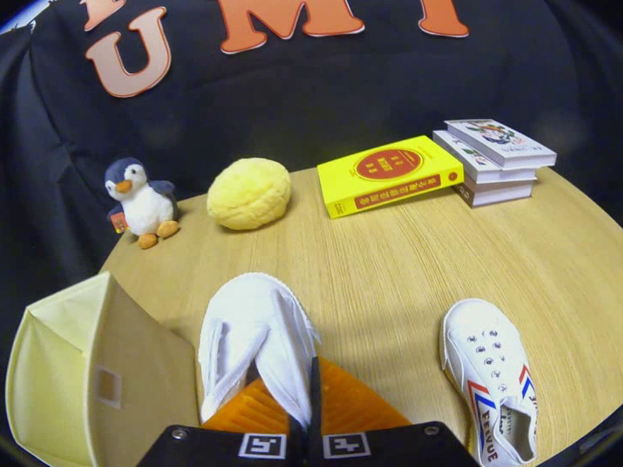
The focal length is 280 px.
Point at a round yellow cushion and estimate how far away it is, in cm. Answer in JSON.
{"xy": [249, 193], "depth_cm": 46.4}
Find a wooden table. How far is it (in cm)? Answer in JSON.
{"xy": [414, 260], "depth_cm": 38.2}
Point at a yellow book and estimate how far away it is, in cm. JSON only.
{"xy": [389, 174], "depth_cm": 47.6}
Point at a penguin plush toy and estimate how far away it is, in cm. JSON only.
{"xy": [140, 202], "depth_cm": 53.6}
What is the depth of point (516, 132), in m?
0.46
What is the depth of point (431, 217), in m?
0.44
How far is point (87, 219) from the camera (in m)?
0.78
